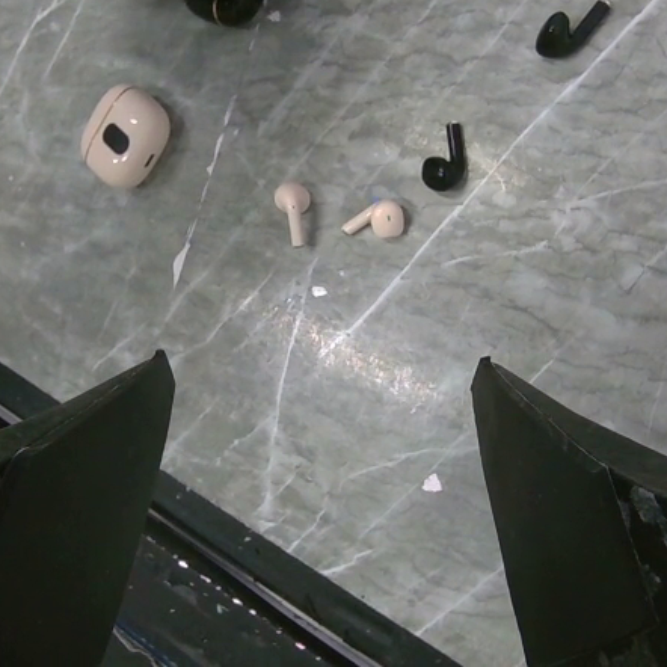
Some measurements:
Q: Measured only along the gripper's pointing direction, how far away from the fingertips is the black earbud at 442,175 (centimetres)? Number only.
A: 12.9
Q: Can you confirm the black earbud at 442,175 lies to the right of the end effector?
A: Yes.
